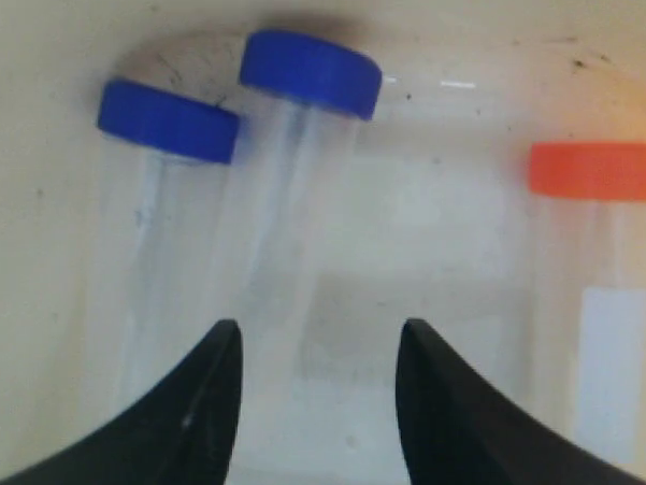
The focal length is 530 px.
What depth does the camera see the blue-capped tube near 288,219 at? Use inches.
6

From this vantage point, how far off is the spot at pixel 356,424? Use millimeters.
157

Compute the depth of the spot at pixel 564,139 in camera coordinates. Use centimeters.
14

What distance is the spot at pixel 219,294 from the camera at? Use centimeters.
15

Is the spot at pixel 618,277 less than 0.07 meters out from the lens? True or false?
False

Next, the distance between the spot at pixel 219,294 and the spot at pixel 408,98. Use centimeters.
8

